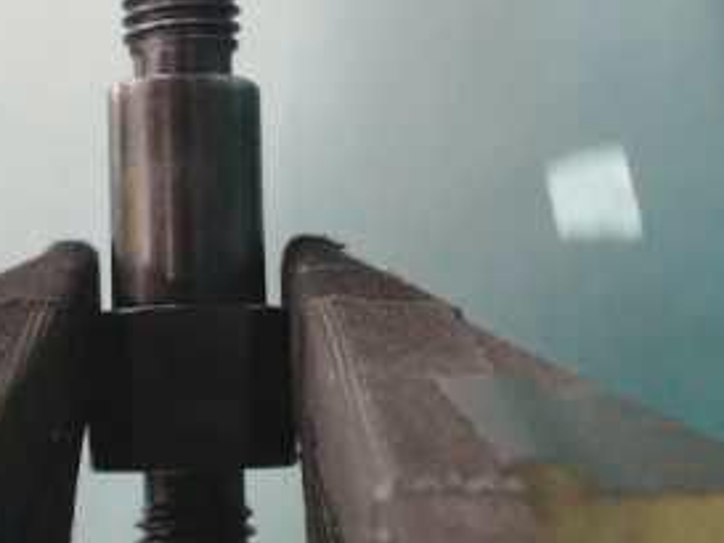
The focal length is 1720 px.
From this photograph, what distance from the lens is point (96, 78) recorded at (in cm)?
26.0

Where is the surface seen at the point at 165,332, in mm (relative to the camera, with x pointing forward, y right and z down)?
(153, -18, 5)

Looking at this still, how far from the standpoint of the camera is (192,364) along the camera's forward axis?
0.153m

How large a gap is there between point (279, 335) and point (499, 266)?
0.085m

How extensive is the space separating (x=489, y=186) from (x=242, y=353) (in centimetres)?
9.5

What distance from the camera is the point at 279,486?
22.2 centimetres

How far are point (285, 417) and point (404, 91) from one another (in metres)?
0.107

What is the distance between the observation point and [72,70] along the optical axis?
0.261 metres

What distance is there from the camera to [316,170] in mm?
247

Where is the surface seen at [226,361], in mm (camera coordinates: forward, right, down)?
(154, -12, 8)

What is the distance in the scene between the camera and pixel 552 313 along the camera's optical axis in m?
0.232

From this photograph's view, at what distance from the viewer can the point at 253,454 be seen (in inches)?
6.06

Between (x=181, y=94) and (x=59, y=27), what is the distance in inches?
4.55

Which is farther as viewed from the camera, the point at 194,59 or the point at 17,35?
the point at 17,35

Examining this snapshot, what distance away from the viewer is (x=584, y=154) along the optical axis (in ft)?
0.802

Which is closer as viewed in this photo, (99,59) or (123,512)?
(123,512)

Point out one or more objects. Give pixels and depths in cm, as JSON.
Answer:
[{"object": "dark grey stepped metal shaft", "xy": [186, 237], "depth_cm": 15.6}]

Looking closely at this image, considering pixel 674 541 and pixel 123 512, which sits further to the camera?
pixel 123 512
